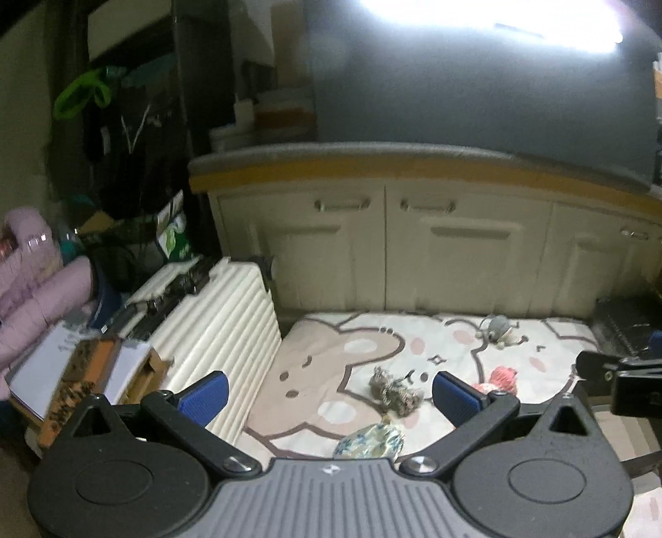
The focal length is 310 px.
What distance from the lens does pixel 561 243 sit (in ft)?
1.726

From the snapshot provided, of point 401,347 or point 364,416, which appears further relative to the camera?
point 401,347

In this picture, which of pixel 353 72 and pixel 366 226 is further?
pixel 366 226

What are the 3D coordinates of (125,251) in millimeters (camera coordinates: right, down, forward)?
(-458, -133, 576)

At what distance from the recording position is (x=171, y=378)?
1.058ft

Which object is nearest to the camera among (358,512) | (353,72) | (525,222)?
(358,512)

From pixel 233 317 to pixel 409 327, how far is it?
364mm

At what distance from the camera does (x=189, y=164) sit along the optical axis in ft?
1.742

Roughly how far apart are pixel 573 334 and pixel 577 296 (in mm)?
92

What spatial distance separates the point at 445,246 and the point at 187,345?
1.620 feet

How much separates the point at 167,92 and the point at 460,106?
596mm

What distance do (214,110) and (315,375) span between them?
2.021 ft

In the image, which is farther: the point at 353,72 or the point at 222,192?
the point at 222,192

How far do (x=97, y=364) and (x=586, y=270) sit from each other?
89.9 cm

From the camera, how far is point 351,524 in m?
0.046

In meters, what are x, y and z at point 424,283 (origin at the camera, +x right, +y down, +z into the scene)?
(0.194, -0.060, 0.644)

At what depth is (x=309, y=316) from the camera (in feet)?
2.360

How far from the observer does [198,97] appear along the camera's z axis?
20.71 inches

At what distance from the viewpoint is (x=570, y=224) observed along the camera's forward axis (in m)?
0.495

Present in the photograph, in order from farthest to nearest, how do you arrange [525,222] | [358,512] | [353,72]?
[525,222], [353,72], [358,512]

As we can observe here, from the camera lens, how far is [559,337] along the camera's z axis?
1.887 feet

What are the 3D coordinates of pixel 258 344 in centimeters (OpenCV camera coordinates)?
(-13.3, 5.8, 55.0)

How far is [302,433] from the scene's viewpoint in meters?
0.452
